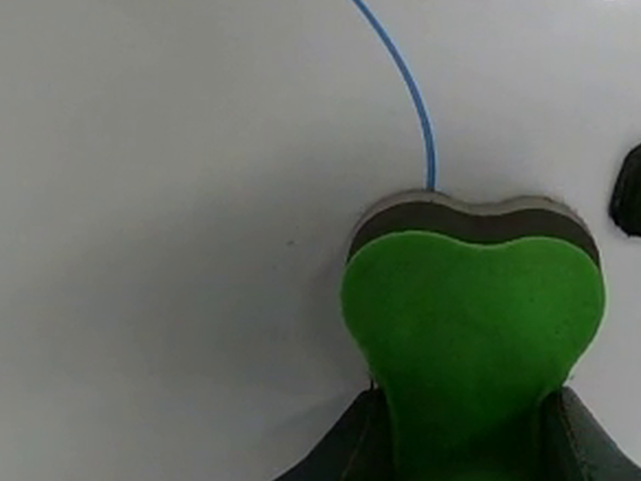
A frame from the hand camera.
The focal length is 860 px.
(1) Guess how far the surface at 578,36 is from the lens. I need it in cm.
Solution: About 11.9cm.
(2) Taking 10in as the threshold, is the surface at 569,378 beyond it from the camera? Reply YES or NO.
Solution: NO.
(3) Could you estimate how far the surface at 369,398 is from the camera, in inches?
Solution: About 5.2in.
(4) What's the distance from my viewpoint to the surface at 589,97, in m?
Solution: About 0.122m.
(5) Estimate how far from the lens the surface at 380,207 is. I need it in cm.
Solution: About 13.1cm.
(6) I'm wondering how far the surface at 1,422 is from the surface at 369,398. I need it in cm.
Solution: About 6.5cm.
